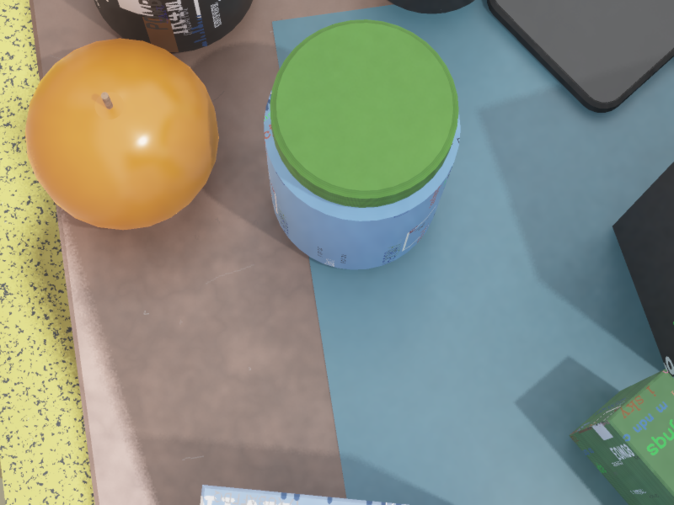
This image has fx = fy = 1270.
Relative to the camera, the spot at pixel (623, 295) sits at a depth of 48.8 centimetres.
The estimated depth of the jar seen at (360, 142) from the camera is 39.3 centimetres.
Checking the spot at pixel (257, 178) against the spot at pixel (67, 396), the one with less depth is the spot at pixel (257, 178).
